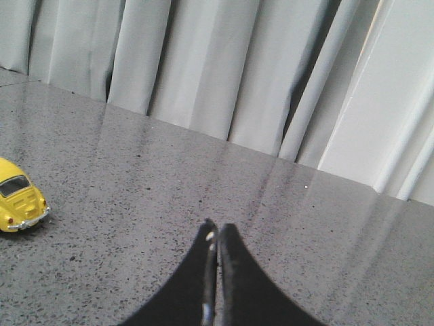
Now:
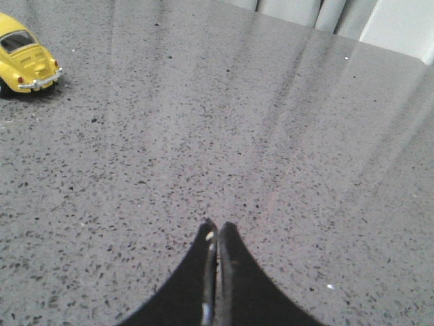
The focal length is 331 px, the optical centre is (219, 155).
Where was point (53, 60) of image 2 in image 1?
[42, 199]
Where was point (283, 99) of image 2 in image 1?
[249, 230]
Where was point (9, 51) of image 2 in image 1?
[5, 196]
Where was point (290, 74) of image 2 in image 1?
[256, 204]
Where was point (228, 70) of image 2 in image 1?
[200, 201]
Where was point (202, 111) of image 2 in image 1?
[174, 245]
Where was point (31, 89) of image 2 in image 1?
[18, 229]
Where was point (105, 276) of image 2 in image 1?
out of view
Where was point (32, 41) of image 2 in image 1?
[27, 183]
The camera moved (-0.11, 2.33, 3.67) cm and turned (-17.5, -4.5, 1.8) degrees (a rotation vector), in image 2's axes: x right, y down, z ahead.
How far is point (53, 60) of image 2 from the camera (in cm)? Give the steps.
Same point in image 1: (42, 199)
Lens distortion: small
Without the rotation = (42, 199) rotated by (17.5, 4.5, -1.8) degrees = (73, 102)
Disparity in y = 102 - 60 = 42 px
Pixels from centre = 102 - 155 = -53 px
Depth = (focal length * move down - pixels from centre * move ahead) / disparity = (331 * 2.33 - (-53) * 3.67) / 42 = (771.23 - (-194.51)) / 42 = 965.74 / 42 = 23.0 cm
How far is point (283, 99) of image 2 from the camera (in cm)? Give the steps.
Same point in image 1: (249, 230)
Lens distortion: small
Without the rotation = (249, 230) rotated by (17.5, 4.5, -1.8) degrees = (275, 126)
Disparity in y = 126 - 99 = 27 px
Pixels from centre = 126 - 155 = -29 px
Depth = (focal length * move down - pixels from centre * move ahead) / disparity = (331 * 2.33 - (-29) * 3.67) / 27 = (771.23 - (-106.43)) / 27 = 877.66 / 27 = 32.5 cm
